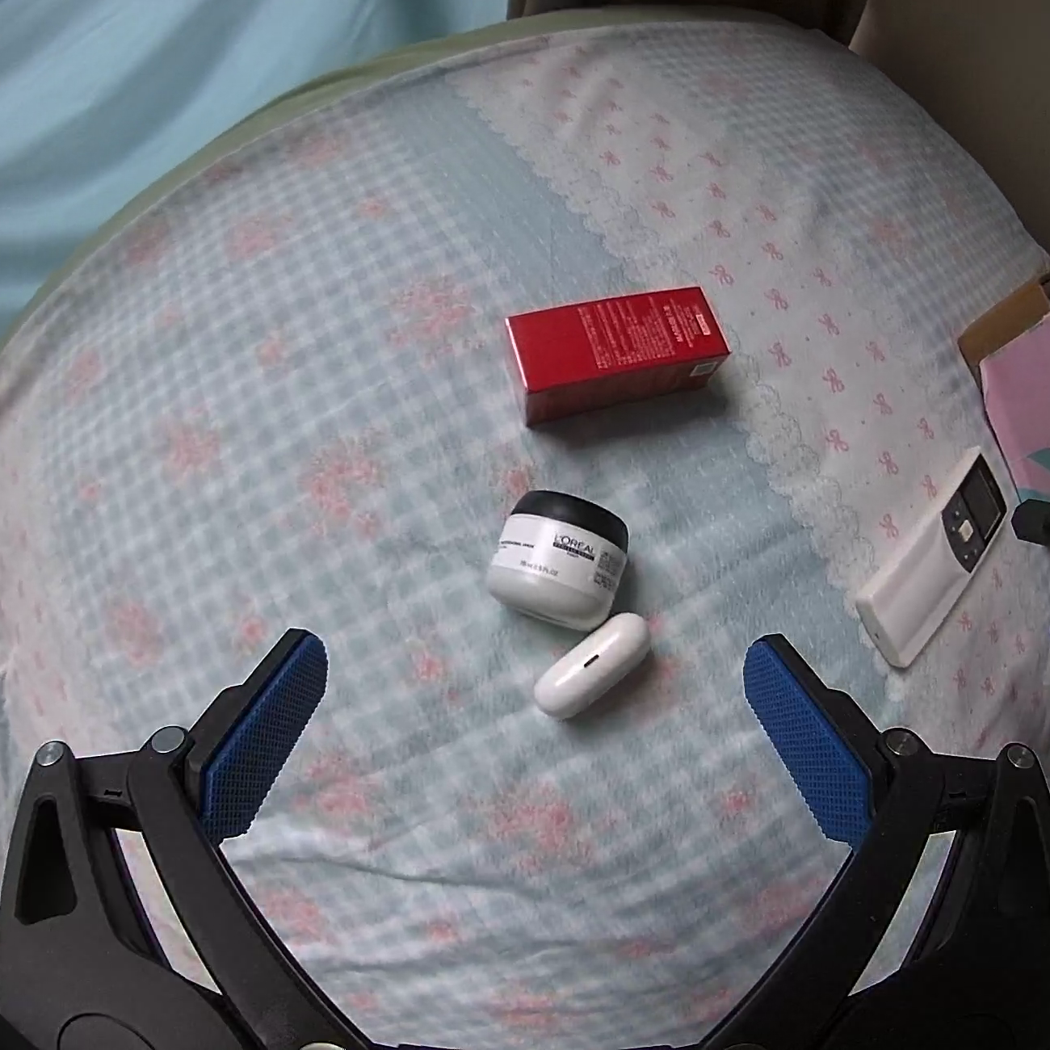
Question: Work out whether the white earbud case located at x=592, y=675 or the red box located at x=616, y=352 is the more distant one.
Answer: I'd go with the red box.

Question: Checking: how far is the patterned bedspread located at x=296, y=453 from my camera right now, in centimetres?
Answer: Approximately 24.5 centimetres.

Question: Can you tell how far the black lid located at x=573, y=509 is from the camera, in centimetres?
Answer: Depth: 20.0 centimetres.

